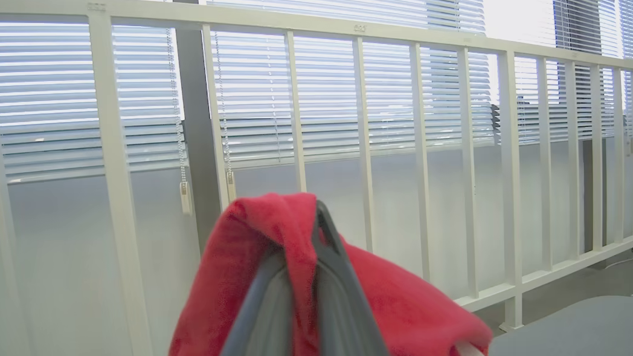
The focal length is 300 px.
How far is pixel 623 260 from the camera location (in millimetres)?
1431

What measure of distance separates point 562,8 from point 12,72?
1.777 metres

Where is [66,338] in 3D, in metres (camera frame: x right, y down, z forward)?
(-0.680, 0.437, 0.726)

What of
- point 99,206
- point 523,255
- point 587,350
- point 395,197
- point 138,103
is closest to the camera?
point 587,350

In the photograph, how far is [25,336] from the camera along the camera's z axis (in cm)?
51.6

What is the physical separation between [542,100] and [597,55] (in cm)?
31.3

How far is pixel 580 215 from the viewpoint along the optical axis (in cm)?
125.7

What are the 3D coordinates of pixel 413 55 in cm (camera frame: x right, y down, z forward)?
(26.8, -33.8, 83.7)

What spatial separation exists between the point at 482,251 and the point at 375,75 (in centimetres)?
73.2

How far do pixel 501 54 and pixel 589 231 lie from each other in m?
0.901

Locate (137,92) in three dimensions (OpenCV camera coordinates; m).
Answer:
(-0.420, -0.203, 0.667)

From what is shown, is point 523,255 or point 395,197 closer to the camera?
point 395,197

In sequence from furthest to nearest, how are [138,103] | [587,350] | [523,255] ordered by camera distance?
[523,255], [138,103], [587,350]

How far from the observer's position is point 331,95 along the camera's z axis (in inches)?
31.96

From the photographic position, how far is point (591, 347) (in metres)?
0.496

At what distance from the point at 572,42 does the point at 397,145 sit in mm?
969

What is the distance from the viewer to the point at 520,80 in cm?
106.1

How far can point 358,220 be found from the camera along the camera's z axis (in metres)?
0.945

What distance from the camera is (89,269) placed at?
74.8cm

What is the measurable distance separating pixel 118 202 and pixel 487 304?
109.2cm

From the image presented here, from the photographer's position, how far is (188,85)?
714 millimetres

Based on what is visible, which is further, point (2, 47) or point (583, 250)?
point (583, 250)

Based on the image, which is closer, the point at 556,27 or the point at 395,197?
the point at 395,197
